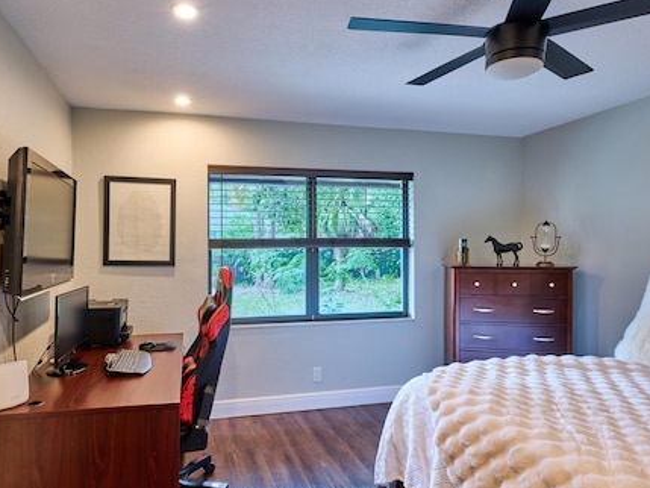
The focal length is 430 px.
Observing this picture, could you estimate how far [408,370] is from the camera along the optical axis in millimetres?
3963

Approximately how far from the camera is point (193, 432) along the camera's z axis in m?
2.08

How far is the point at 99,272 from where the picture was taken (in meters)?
3.07

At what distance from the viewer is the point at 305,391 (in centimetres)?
361

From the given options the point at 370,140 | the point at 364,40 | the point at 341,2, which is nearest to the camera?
the point at 341,2

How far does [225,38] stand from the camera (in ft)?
6.99

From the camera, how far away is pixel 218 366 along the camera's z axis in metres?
2.22

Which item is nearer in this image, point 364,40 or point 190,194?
point 364,40

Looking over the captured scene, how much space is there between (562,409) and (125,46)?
2.69 metres

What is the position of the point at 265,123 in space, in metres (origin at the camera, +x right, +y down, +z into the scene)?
(-0.51, -1.00, 3.55)

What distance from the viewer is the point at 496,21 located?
2.15 metres

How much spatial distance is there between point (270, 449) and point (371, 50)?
2573 millimetres

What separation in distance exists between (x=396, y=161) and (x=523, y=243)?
1.51 m

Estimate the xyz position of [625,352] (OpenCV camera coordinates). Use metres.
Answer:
(1.90, 0.70, 2.97)

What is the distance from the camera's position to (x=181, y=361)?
2.34 meters

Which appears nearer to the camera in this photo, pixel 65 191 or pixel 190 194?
pixel 65 191

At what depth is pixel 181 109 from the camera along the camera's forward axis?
10.5 feet

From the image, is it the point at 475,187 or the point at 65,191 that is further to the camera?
the point at 475,187

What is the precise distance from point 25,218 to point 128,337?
1.46 meters

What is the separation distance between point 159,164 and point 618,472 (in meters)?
3.15

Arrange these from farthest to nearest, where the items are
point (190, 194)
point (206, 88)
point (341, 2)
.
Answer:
1. point (190, 194)
2. point (206, 88)
3. point (341, 2)

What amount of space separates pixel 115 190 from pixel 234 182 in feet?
3.03

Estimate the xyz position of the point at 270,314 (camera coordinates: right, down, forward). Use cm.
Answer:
(-48, 60, 361)
